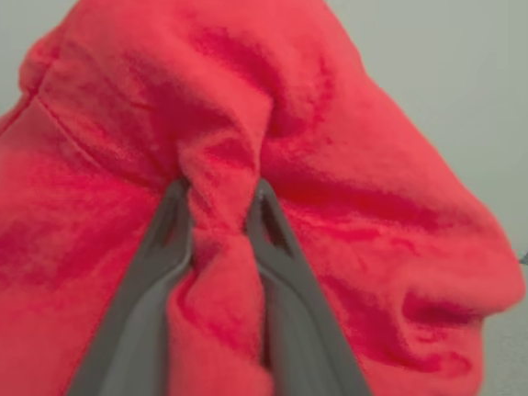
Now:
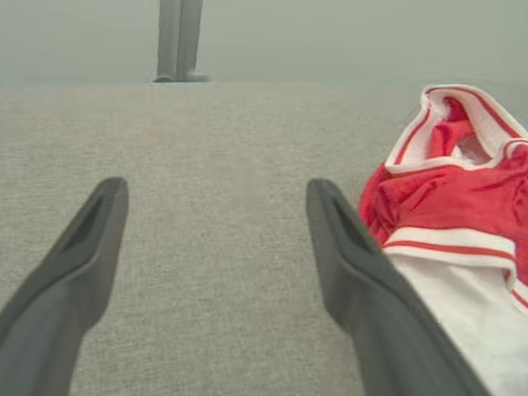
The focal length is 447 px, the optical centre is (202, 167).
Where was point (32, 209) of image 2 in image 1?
out of view
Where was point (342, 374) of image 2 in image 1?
out of view
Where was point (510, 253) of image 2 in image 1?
out of view
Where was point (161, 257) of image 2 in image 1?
out of view
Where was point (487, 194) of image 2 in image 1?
out of view
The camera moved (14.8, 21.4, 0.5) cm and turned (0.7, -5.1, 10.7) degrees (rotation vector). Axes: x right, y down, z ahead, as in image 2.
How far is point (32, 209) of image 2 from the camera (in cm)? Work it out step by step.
In image 1: out of view, so can't triangulate
Depth ~ 26.0 cm
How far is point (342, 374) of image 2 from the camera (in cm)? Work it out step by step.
In image 1: out of view, so can't triangulate
Depth ~ 19.9 cm
